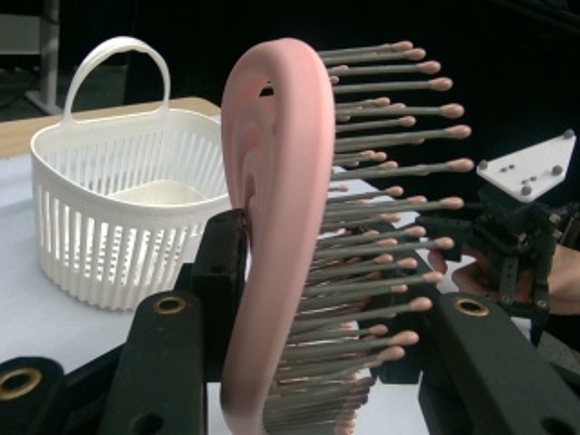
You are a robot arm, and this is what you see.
the white basket at (122, 209) compared to the pink hairbrush at (276, 236), nearer: The pink hairbrush
pixel (189, 252) distance to camera: 26.4 cm
the pink hairbrush at (276, 236) / pixel (222, 345) distance: 3.1 cm
pixel (519, 356) camera range: 6.2 cm
camera-to-pixel (506, 180) distance: 31.5 cm
pixel (519, 265) z-depth: 32.5 cm
pixel (247, 22) camera distance: 146.1 cm
